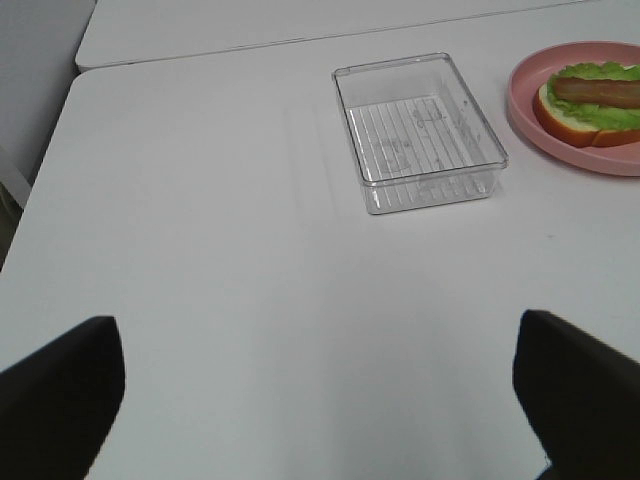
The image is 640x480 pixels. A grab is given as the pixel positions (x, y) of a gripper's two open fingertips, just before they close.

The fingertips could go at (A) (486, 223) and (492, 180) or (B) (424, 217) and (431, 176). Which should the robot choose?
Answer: B

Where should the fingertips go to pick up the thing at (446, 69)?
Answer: [[447, 136], [494, 126]]

